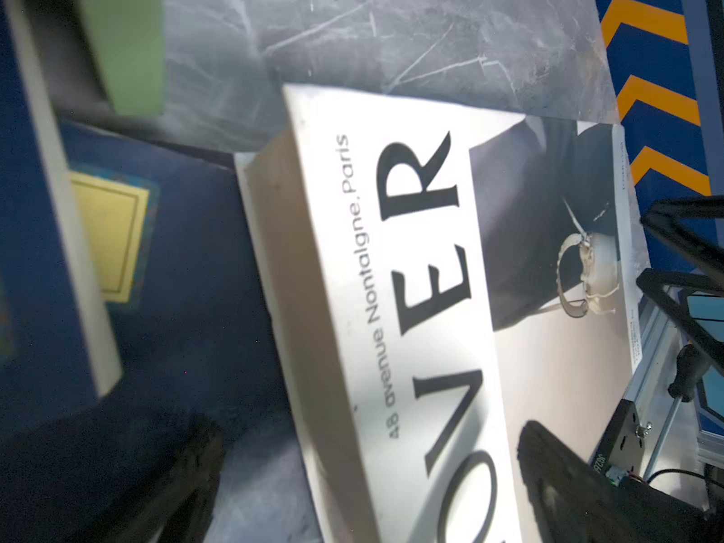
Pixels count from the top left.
point (424, 322) depth from viewpoint: 90 mm.
point (504, 243) depth from viewpoint: 121 mm.
point (694, 26) depth from viewpoint: 298 mm.
point (631, 339) depth from viewpoint: 232 mm.
point (162, 375) depth from viewpoint: 89 mm.
point (656, 348) depth from viewpoint: 378 mm.
point (592, 323) camera distance: 182 mm.
real distance point (592, 323) to point (694, 26): 353 mm.
